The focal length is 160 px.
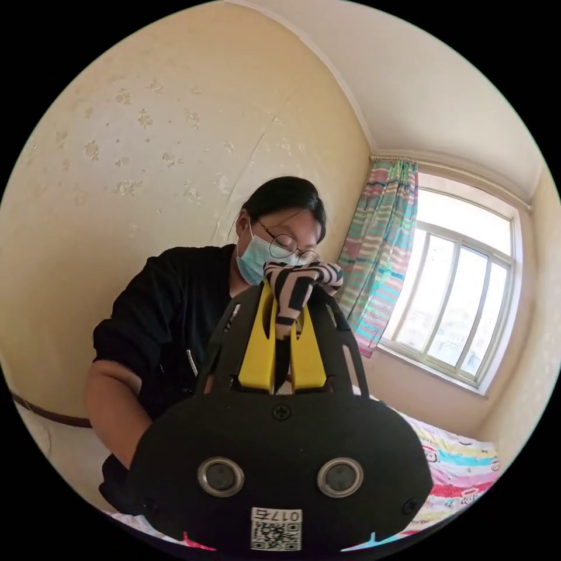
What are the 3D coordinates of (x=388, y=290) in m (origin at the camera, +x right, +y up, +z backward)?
(1.003, -0.038, -1.332)

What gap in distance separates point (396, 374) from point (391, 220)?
1.520 metres

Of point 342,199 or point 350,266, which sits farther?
point 350,266

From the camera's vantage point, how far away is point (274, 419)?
0.042 m

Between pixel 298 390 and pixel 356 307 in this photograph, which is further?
pixel 356 307

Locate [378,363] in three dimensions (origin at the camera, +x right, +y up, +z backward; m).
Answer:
(0.959, -0.755, -1.333)

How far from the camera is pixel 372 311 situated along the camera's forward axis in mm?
1394

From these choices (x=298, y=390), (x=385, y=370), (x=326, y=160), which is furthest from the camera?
(x=385, y=370)

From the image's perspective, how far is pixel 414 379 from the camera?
1087 millimetres

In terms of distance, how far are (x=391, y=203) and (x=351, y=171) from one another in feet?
1.700

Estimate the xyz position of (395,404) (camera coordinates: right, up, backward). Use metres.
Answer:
(1.126, -1.149, -1.113)

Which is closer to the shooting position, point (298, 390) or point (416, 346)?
point (298, 390)

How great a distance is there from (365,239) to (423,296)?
890 millimetres

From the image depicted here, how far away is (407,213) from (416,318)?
1.097 metres

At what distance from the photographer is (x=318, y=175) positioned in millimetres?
1018

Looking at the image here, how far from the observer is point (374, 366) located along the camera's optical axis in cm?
135.4

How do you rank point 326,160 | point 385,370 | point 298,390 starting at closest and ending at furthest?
point 298,390 → point 326,160 → point 385,370

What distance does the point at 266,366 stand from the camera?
0.065 meters

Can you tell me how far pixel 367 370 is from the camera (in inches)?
54.32

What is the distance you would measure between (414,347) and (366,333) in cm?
64.7

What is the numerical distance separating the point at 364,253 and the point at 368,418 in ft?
5.263

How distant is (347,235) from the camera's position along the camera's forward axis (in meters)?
1.623

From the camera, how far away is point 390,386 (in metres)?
1.200
